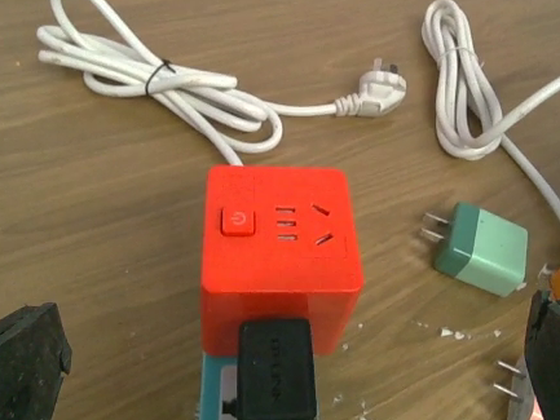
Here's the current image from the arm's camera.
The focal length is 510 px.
In image terms, the vertical direction the red cube socket must move to reach the black plug @ (274, 367) is down.
In the image, the sideways direction away from the white plug @ (380, 93) for the gripper is left.
toward the white plug @ (380, 93), the camera-relative depth direction for the black plug @ (274, 367): farther
The answer for where the white plug @ (380, 93) is vertically in the image relative to the red cube socket is up.
the depth move for the red cube socket to reach the white plug @ (380, 93), relative to the camera, is farther
Carrying the black plug @ (274, 367) to the white plug @ (380, 93) means a horizontal move to the right in the frame.
With the white plug @ (380, 93) as the reference, the red cube socket lies to the left in the picture.
